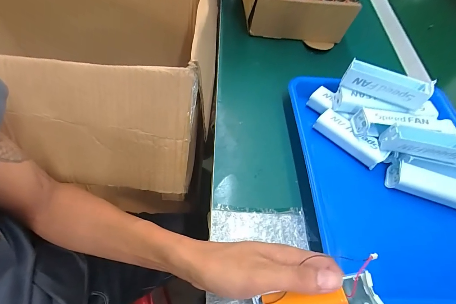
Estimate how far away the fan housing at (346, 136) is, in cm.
35.8
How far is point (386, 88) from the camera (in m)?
0.325
